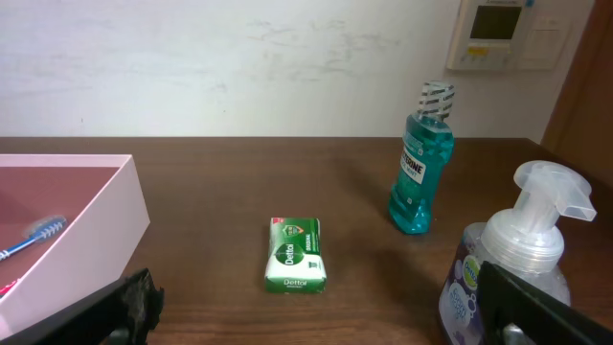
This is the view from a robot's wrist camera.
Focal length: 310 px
(1) How far apart sideways are the gripper tips and the green soap packet, and in what direction in millimetres? Use signs: + is right.
Solution: -10
(2) Does the teal mouthwash bottle located at <428, 137> appear on the right-hand side relative to the gripper? Answer yes or no.
Solution: yes
(3) how far from the pump bottle located at <515, 241> are the gripper tips right now
(in millimetres)
Solution: 166
